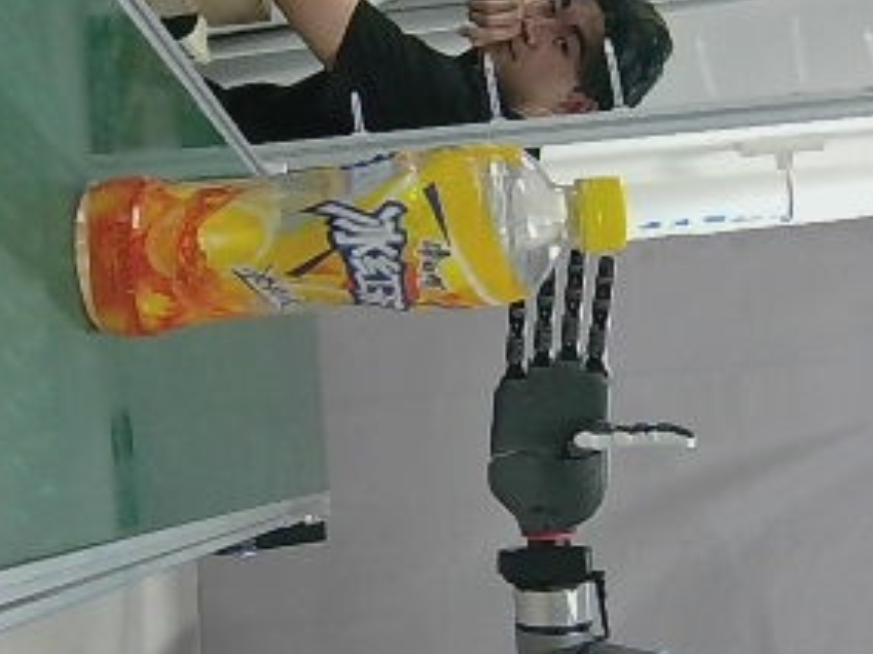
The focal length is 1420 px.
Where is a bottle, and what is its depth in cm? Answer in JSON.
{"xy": [439, 226], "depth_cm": 57.4}
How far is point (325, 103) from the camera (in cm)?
196.6
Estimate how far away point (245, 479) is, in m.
0.934
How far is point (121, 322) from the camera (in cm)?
58.7
